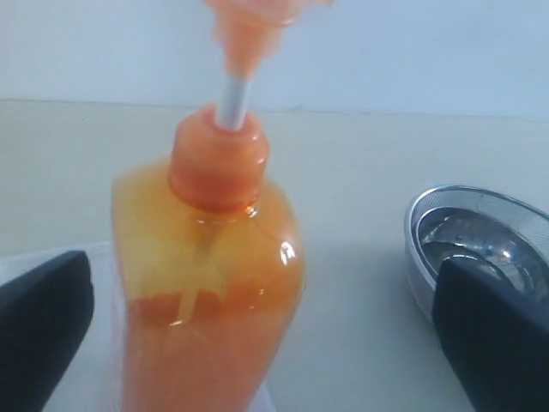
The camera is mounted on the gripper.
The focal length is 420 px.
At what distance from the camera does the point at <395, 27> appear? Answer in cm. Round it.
61
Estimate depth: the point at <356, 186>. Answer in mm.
564
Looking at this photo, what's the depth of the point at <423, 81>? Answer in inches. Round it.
27
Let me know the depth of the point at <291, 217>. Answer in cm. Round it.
48
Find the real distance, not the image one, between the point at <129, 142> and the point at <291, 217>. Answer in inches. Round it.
9
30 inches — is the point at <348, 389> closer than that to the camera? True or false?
True
